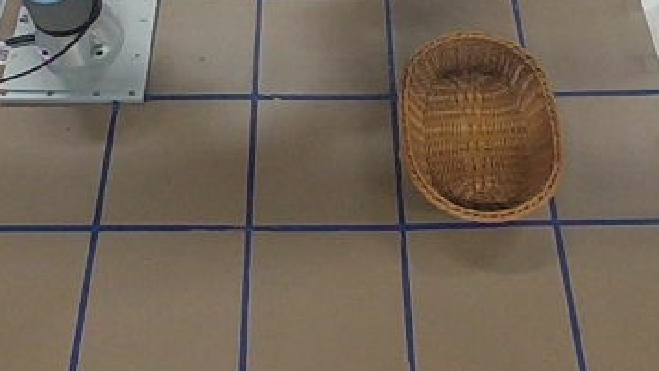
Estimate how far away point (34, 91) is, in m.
1.172
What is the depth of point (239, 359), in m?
0.963
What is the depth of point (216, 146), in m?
1.134
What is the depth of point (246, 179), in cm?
110.2
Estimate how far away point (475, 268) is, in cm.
102.8
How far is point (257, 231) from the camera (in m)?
1.056
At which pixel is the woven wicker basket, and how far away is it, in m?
(482, 113), 1.139 m
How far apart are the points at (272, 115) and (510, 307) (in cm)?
48.7
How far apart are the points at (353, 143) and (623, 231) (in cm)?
44.2
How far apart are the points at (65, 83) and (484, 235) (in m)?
0.748
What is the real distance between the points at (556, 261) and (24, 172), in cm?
85.2
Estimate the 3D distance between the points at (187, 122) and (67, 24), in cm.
24.8
